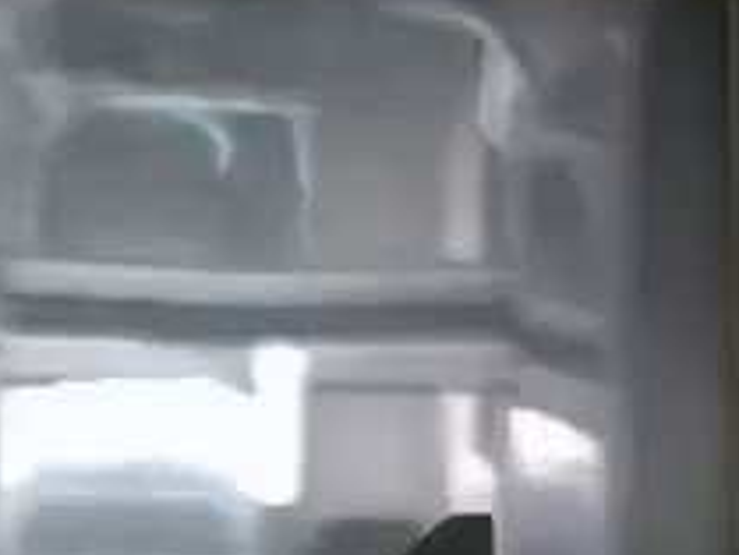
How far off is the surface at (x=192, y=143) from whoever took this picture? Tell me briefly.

About 0.304 m from the camera.

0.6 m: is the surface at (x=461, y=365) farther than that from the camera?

Nope.

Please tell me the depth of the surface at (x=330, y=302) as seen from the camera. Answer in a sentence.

It's roughly 0.294 m from the lens.

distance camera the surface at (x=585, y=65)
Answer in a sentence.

I'd estimate 0.312 m.

